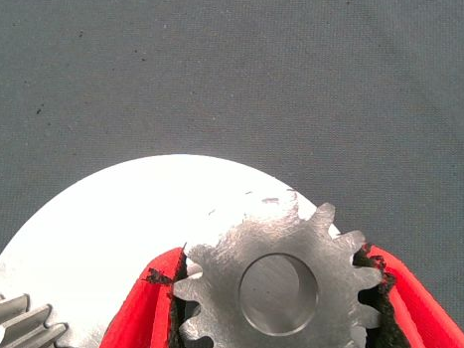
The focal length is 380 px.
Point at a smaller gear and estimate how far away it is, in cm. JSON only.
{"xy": [279, 308], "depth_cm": 7.7}
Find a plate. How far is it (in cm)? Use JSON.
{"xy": [115, 223], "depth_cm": 12.6}
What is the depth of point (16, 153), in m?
0.13
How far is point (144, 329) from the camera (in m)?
0.07
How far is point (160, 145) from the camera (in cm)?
13.6
